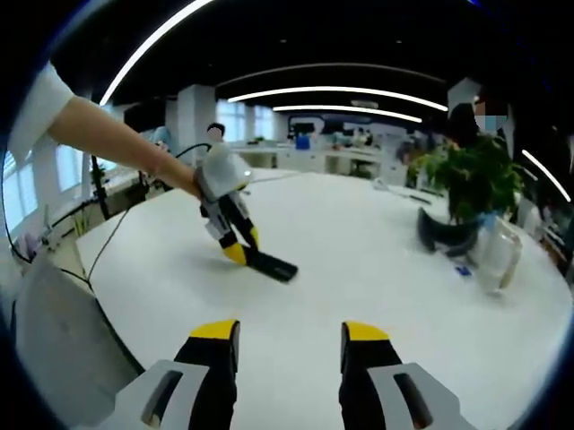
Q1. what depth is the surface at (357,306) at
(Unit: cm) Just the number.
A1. 25

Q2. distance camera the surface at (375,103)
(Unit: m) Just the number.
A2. 3.85

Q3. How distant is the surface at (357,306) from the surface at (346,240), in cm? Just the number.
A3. 19

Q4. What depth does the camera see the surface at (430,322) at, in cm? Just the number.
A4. 20

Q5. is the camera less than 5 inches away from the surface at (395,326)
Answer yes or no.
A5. No.

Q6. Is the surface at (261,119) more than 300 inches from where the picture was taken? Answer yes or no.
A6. No.

